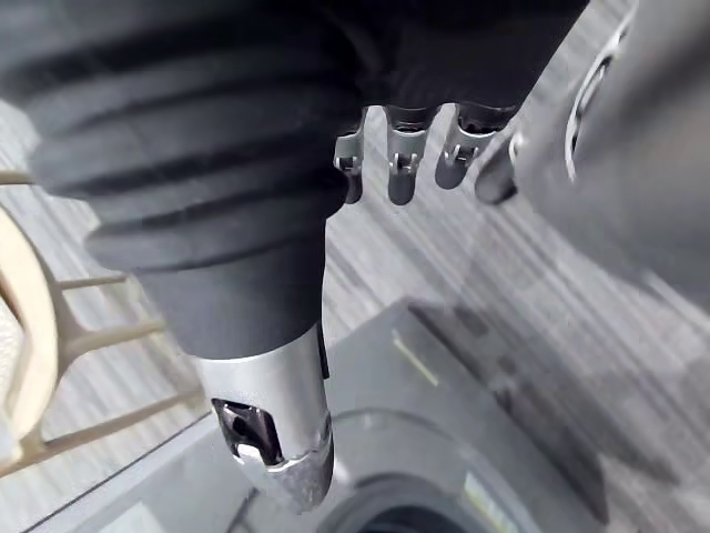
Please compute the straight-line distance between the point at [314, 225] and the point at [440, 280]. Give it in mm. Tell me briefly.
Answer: The distance is about 607 mm.
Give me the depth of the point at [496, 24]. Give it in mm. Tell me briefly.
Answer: Approximately 70 mm.
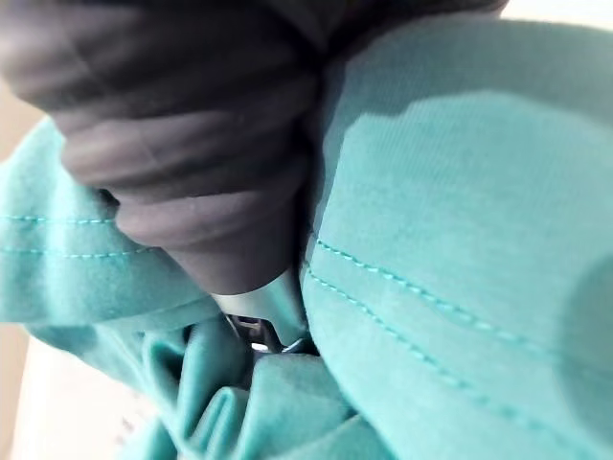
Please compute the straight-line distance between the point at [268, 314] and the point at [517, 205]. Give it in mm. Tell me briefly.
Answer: The distance is about 60 mm.
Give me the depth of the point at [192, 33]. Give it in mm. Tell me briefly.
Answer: Approximately 45 mm.
